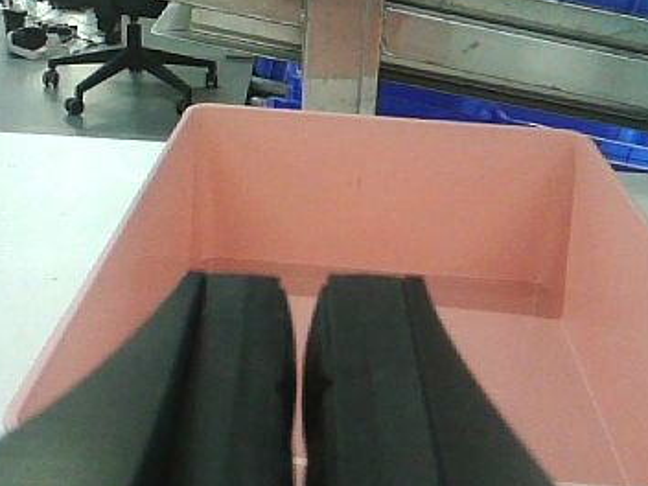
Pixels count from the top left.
### Measure pixel <428, 254> to pixel <175, 277>, straight line. Report lengths in cm. Return JSON.
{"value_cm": 15.8}

### Measure pixel <556, 227> to pixel <468, 162>, straight line. Report lengths in cm. Return JSON.
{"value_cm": 6.7}

### Measure pixel <262, 308> to pixel <376, 450>, straight line. Report lengths in cm. Return JSON.
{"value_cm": 2.9}

### Hey, which is nearer the camera, pixel <428, 254> or pixel <376, 450>? Return JSON.
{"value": "pixel <376, 450>"}

### What distance is pixel <175, 277> from the camera at (cm)? Return JSON.
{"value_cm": 50.6}

### Can you tell how far pixel <457, 172> is from the camera (cm)? Return JSON.
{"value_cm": 53.7}

### From where the camera is, is pixel <556, 227> the more distant one compared to pixel <262, 308>? Return JSON.
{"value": true}

